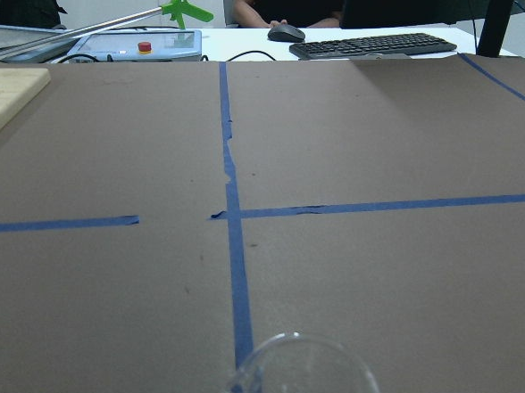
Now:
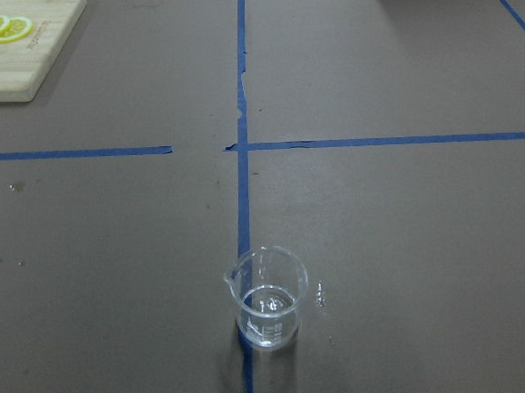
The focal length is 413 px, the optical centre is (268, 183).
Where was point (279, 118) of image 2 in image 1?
[277, 182]
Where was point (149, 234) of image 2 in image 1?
[96, 335]
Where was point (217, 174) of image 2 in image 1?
[200, 247]
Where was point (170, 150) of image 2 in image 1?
[136, 220]
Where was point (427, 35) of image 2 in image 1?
[426, 105]
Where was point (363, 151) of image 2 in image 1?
[389, 216]
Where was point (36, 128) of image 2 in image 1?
out of view
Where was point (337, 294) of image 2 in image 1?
out of view
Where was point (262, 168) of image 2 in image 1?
[262, 239]
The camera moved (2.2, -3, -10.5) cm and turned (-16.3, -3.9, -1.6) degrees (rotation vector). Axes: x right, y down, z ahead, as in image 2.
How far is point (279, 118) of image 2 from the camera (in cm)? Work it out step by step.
Same point in image 1: (277, 182)
Lens distortion: small
Without the rotation = (277, 182) rotated by (16.3, 3.9, 1.6) degrees = (308, 62)
Shift in y = 62 − 118 = -56 px
Pixels from centre = 62 − 183 = -121 px
Depth = (focal length × move down − pixels from centre × move ahead) / shift = (413 × (-3) − (-121) × (-10.5)) / (-56) = (-1239 − 1270.5) / (-56) = -2509.5 / (-56) = 44.8 cm
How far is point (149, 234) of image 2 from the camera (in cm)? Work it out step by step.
Same point in image 1: (96, 335)
Lens distortion: small
Without the rotation = (96, 335) rotated by (16.3, 3.9, 1.6) degrees = (135, 205)
Shift in y = 205 − 234 = -29 px
Pixels from centre = 205 − 183 = 22 px
Depth = (focal length × move down − pixels from centre × move ahead) / shift = (413 × (-3) − 22 × (-10.5)) / (-29) = (-1239 − (-231)) / (-29) = -1008 / (-29) = 34.8 cm
